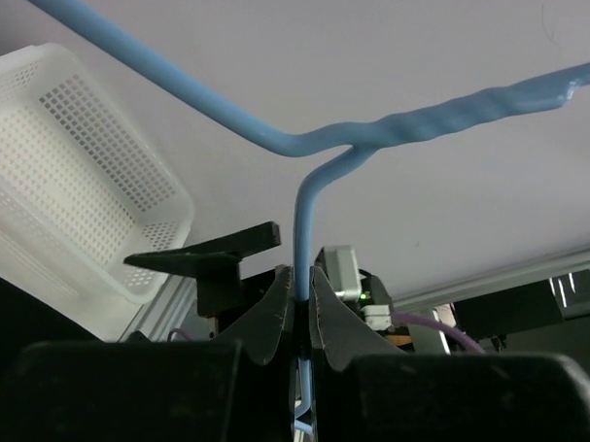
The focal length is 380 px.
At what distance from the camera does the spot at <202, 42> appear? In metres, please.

I'd estimate 0.584 m.

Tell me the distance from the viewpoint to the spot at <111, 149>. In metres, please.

The camera is 0.664 m from the spot at <111, 149>.

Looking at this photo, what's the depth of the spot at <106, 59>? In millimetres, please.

620 mm, roughly.

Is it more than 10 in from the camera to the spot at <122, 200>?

Yes.

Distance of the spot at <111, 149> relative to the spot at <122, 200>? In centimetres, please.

Estimated: 9.8 cm.

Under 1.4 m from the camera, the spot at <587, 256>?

Yes.

